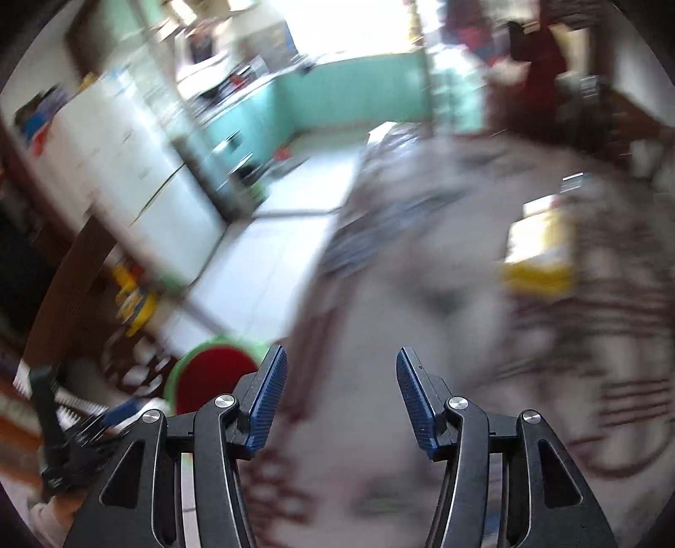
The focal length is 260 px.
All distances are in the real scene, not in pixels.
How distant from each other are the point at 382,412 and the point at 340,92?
2622mm

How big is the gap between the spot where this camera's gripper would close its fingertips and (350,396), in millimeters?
122

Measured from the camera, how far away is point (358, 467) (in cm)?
18.9

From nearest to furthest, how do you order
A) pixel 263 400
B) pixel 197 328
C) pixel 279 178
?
pixel 263 400
pixel 197 328
pixel 279 178

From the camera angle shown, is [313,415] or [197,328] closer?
[313,415]

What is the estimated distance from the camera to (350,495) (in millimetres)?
175

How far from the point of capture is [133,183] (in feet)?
3.26

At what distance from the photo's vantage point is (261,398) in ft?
0.27

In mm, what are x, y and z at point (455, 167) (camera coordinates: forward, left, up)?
(379, -199, 199)

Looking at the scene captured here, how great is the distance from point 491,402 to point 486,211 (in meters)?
0.25

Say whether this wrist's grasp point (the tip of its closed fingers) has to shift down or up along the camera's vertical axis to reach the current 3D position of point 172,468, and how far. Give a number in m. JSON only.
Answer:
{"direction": "down", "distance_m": 0.019}

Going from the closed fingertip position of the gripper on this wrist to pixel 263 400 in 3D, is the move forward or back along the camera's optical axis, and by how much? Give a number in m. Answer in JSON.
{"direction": "back", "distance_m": 0.047}

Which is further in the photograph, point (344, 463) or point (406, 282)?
point (406, 282)

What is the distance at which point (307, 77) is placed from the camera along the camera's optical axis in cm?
188.2

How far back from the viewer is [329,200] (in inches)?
63.87

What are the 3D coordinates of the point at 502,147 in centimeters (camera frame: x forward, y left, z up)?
(39.2, -33.0, 27.5)

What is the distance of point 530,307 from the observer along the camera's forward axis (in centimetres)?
22.5

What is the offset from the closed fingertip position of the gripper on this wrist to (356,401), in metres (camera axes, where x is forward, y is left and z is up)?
(0.097, -0.016, -0.072)

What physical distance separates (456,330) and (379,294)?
0.303ft

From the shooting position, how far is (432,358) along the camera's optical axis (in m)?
0.23

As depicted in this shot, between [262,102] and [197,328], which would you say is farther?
[262,102]

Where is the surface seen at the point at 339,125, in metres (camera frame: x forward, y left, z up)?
(2.318, -0.012, 1.634)

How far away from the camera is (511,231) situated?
28.3cm

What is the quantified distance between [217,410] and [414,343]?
0.21 meters

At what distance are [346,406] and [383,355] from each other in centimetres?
6.2

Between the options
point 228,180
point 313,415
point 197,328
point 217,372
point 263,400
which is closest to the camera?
point 263,400
